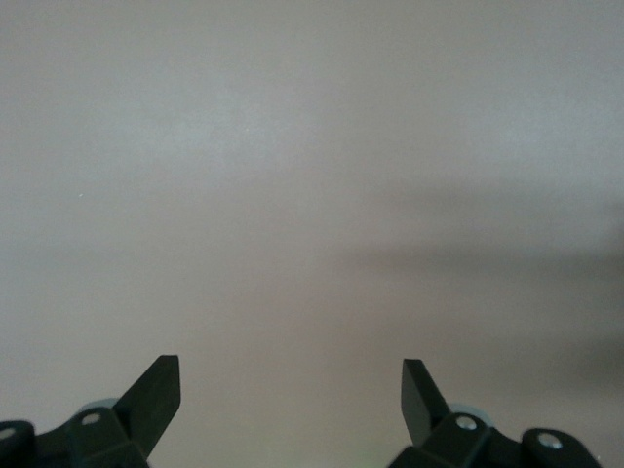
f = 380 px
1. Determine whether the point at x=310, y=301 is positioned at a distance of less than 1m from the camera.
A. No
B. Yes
B
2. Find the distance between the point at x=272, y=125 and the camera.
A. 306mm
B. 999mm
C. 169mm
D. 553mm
D
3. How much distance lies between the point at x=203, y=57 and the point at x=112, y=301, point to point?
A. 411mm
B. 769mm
A
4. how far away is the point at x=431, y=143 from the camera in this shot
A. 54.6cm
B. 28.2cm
A
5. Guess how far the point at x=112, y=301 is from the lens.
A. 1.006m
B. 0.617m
B
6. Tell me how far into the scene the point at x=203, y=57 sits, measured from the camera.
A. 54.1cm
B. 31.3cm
A
